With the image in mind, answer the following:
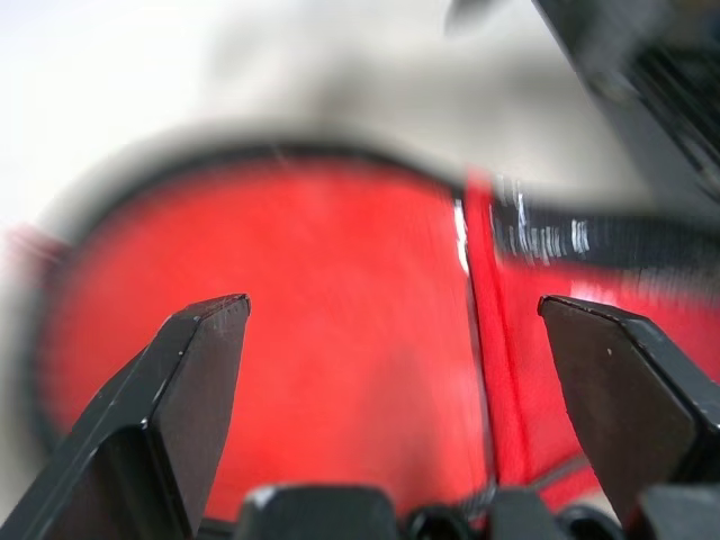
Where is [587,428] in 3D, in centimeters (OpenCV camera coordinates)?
(4.3, 2.9, 8.4)

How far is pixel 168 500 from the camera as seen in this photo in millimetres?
64

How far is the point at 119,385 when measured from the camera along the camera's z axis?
0.208 feet

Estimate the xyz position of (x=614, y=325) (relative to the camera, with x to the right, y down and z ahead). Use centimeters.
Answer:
(4.4, 0.9, 7.7)

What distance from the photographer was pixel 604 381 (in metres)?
0.079

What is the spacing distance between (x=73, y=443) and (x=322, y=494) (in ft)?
0.106

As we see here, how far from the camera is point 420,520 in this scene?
58mm

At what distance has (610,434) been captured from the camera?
77 millimetres

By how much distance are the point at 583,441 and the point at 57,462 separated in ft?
0.283

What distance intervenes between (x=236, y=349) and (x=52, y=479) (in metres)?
0.046

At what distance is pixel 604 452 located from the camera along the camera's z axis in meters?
0.078

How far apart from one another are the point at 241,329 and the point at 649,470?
80mm

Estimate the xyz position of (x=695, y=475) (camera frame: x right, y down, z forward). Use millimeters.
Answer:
(46, 28, 60)

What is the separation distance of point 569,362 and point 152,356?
8.0 cm

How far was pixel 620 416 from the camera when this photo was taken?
0.074m

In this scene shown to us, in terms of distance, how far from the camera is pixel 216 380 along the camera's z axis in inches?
3.17

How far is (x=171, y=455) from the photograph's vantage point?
0.062m

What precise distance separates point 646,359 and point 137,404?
7.5 cm
